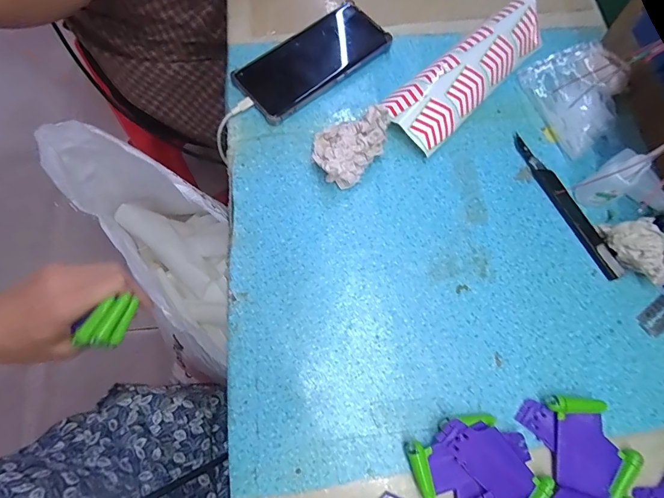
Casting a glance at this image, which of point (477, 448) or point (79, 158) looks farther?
point (79, 158)

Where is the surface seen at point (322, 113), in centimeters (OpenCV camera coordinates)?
(-1.0, -14.4, 39.7)

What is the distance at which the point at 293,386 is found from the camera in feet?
1.003

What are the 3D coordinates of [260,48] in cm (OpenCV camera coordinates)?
(-7.9, -22.0, 40.9)

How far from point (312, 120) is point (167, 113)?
0.956 ft

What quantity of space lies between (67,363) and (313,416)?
0.892 metres

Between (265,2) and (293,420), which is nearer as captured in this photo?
(293,420)

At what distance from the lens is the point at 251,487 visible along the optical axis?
0.928ft

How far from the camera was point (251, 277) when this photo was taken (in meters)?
0.337

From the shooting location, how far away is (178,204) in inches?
26.94

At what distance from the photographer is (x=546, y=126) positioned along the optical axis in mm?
390

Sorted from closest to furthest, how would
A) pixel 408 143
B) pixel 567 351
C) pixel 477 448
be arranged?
pixel 477 448 < pixel 567 351 < pixel 408 143

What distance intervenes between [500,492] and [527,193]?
0.861 feet

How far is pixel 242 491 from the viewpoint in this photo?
28.2cm

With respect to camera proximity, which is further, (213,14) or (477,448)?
(213,14)

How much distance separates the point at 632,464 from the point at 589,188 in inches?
9.05

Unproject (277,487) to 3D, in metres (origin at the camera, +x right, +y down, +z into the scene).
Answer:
(-0.041, 0.182, 0.284)

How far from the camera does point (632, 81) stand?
0.392 meters

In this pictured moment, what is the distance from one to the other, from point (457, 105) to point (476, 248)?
0.147 meters

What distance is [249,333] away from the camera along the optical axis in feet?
1.053

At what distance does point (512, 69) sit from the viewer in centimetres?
40.4

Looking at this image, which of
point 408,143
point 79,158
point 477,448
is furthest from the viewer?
point 79,158

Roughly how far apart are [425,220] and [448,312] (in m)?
0.090
